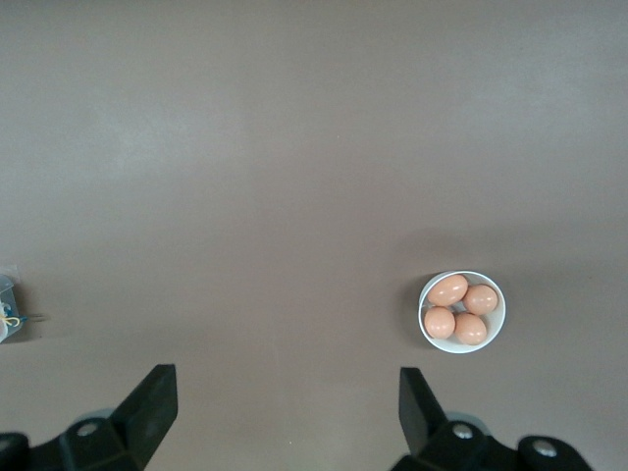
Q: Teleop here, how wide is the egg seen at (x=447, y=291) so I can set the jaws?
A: 3.5 cm
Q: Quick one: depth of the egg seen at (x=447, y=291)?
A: 52.0 cm
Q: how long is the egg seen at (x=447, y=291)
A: 6.0 cm
